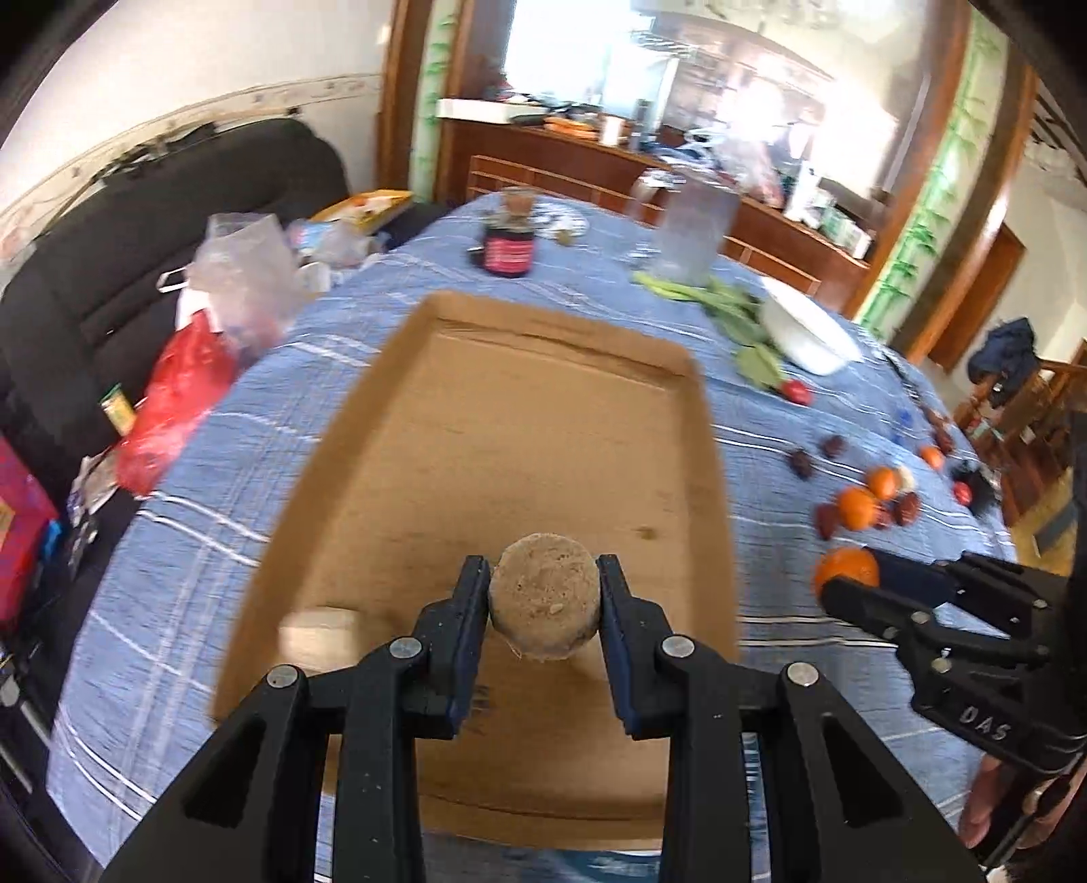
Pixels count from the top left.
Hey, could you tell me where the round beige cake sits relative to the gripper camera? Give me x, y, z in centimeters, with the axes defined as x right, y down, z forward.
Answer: (0.1, 3.5, 9.5)
